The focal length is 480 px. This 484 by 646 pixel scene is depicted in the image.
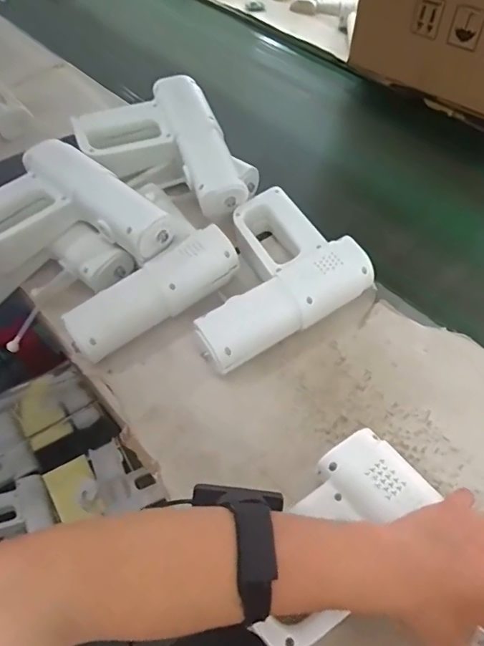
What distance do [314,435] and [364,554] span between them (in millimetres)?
177

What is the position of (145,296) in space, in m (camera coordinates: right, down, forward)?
(-0.109, -0.030, 0.543)

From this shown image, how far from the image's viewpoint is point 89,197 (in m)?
0.60

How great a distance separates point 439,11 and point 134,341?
0.68 metres

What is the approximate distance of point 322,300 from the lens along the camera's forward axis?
0.53m

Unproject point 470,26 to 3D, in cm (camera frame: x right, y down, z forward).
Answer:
(33.3, -43.3, 69.9)

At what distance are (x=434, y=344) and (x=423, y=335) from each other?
0.02 meters

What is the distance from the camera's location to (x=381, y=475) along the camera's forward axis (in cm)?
39.9

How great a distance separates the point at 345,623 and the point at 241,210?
46.3 centimetres

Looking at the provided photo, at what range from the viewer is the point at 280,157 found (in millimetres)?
732

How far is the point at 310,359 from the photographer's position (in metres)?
0.54

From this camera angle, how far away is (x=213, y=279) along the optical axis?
576 millimetres

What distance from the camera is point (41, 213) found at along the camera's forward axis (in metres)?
0.58

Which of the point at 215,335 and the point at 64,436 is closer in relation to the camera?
the point at 215,335

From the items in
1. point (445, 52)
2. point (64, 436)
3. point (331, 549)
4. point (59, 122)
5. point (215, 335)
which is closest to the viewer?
point (331, 549)

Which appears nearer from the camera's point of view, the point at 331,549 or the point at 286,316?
the point at 331,549

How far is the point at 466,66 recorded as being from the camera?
0.74m

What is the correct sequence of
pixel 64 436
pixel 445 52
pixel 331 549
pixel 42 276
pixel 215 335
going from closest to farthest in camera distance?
pixel 331 549, pixel 215 335, pixel 42 276, pixel 445 52, pixel 64 436

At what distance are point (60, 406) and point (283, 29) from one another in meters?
1.02

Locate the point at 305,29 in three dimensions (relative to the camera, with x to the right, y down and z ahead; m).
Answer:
(0.150, -0.697, 1.135)

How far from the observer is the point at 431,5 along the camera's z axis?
2.408ft

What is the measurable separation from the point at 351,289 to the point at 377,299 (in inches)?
1.86

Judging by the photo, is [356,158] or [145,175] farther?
[356,158]
